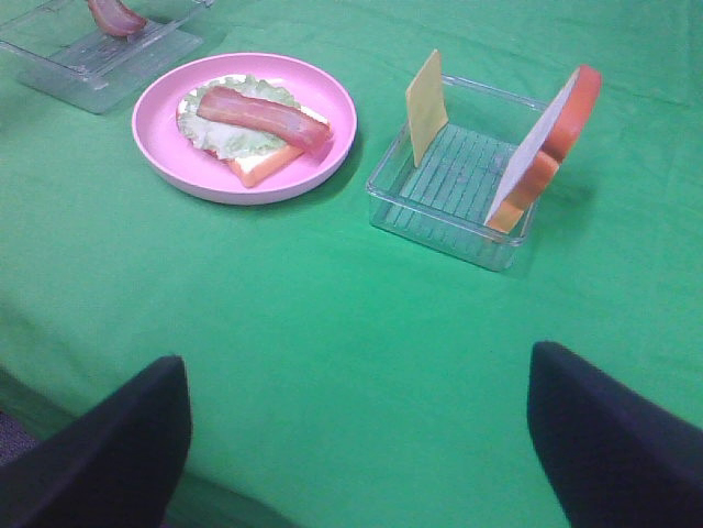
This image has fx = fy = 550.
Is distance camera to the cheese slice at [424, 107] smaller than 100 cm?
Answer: yes
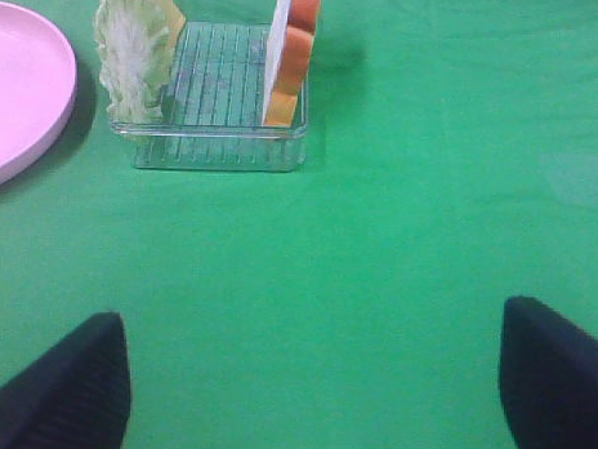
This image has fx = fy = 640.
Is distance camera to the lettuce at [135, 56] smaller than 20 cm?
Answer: no
